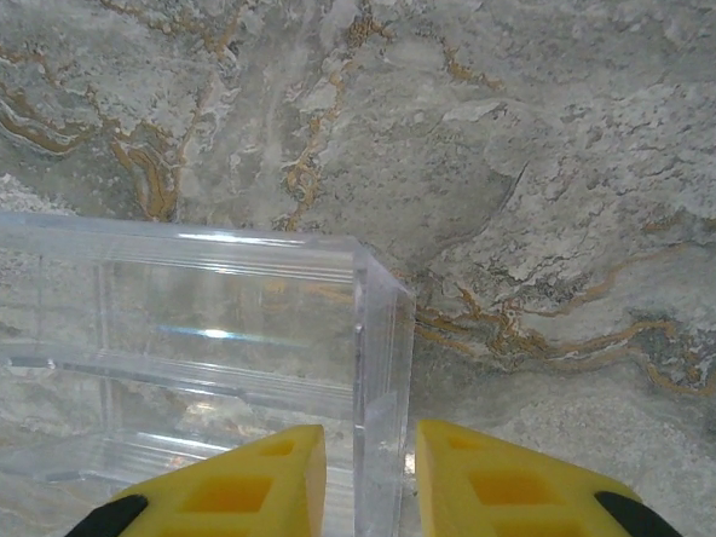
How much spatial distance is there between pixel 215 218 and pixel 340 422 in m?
0.08

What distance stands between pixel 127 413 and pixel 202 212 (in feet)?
0.26

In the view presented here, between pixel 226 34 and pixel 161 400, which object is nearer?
pixel 226 34

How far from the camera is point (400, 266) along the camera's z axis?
139 millimetres

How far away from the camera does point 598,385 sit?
0.13 metres

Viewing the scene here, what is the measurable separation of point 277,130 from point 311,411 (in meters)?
0.09

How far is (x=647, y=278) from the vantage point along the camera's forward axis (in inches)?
4.89

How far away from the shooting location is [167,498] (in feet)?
0.21

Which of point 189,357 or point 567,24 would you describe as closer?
point 567,24

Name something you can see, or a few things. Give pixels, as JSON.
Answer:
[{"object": "clear box", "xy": [219, 338]}]

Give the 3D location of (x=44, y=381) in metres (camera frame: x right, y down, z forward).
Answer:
(-0.117, 0.042, 0.177)

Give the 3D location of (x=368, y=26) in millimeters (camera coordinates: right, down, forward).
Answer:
(3, -67, 129)

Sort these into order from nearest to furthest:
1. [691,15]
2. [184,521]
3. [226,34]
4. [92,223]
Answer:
[184,521]
[691,15]
[226,34]
[92,223]

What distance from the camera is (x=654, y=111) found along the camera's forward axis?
0.383 feet

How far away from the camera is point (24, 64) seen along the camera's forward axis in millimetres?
155

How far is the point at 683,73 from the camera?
114 millimetres

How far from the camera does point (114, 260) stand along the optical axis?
0.526ft

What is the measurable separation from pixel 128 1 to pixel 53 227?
7.9 centimetres
